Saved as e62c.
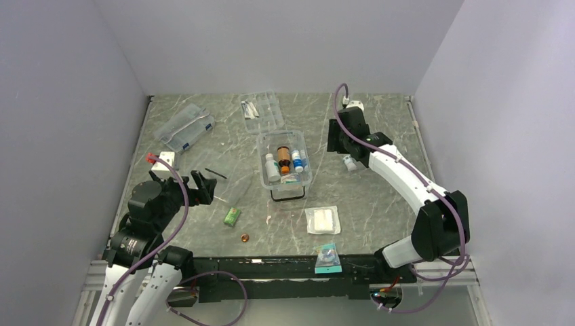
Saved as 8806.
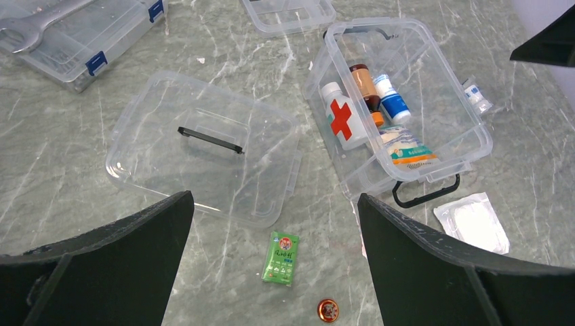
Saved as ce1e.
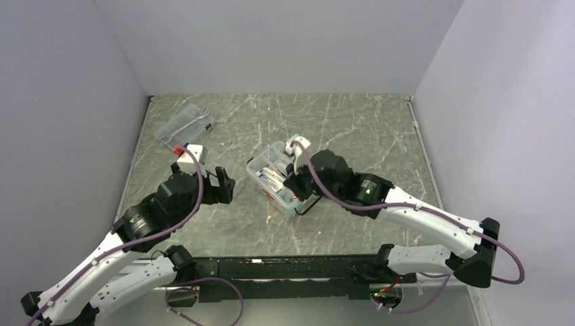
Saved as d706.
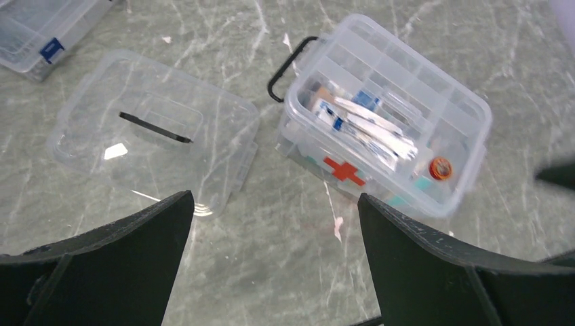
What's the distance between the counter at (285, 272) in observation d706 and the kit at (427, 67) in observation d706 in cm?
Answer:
30 centimeters
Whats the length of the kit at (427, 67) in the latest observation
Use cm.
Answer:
30 centimeters
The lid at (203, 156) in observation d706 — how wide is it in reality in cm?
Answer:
25 centimeters
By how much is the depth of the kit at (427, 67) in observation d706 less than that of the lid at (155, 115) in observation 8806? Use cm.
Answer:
6 centimeters
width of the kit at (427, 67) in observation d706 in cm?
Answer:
19 centimeters
